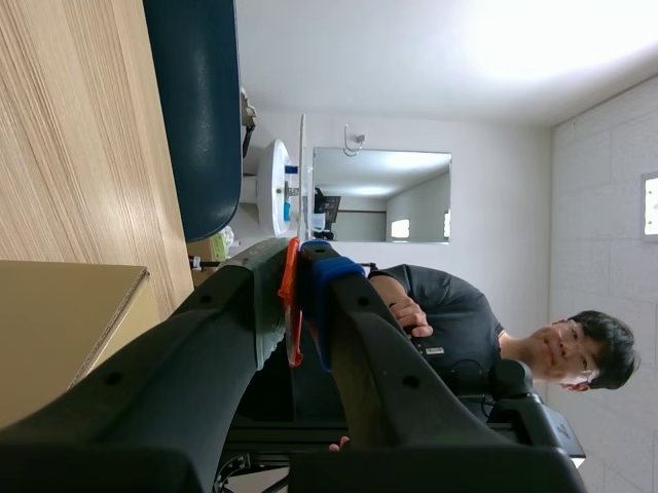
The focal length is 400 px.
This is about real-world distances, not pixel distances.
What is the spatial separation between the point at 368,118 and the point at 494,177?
90.1 centimetres

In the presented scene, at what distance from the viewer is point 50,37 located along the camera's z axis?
266 mm

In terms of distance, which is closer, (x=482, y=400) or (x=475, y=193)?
(x=482, y=400)

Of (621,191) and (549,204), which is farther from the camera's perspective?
(549,204)

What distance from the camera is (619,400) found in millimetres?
2036

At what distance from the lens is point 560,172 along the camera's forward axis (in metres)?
2.525

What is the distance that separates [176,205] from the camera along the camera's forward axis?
52.9 centimetres

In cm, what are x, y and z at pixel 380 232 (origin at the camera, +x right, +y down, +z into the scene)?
(32.8, -8.2, 288.4)

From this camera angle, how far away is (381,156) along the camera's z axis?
261.2 centimetres

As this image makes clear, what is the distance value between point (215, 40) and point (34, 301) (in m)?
0.433

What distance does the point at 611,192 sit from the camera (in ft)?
6.931

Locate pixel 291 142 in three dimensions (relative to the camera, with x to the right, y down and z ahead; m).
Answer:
(-0.278, -0.651, 2.572)

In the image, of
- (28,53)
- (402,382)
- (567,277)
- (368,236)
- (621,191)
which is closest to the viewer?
(402,382)

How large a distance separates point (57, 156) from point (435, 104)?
2360mm

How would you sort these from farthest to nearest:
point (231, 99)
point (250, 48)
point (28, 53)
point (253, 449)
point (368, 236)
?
point (368, 236) > point (250, 48) > point (253, 449) > point (231, 99) > point (28, 53)

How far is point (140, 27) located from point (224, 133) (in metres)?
0.179

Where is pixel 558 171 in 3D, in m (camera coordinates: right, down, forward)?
(1.429, -0.467, 2.548)

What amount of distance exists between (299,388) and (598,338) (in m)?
0.744

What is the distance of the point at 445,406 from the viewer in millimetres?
60

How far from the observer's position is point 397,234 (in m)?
2.841

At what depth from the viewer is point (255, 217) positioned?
7.892ft

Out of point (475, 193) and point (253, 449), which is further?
point (475, 193)

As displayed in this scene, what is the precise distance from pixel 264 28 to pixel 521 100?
4.807 feet
